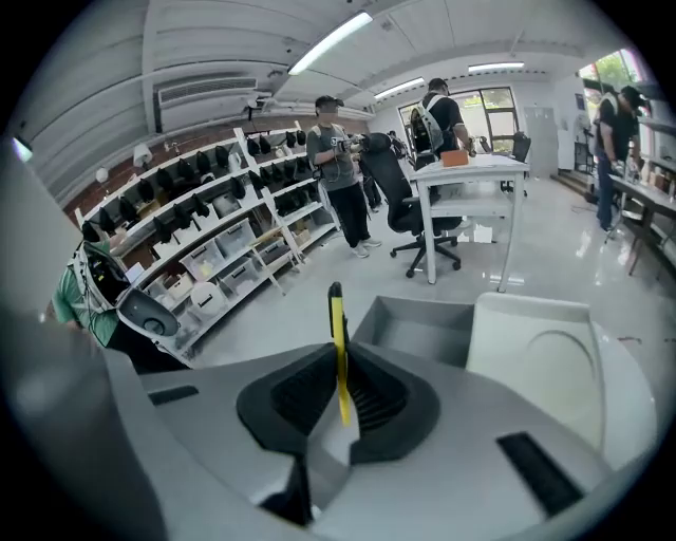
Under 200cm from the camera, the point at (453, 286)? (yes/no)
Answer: Yes.
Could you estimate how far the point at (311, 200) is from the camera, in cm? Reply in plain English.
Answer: From the viewpoint of this photo, the point at (311, 200) is 248.6cm away.
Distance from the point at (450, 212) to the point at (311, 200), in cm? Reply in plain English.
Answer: A straight line from the point at (311, 200) to the point at (450, 212) would be 219.9cm long.
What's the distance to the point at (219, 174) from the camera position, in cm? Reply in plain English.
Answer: Measured from the camera, the point at (219, 174) is 148.6cm away.
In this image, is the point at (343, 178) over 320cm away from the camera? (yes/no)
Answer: No.
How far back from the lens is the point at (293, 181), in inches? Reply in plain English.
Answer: The point at (293, 181) lies at roughly 86.5in from the camera.
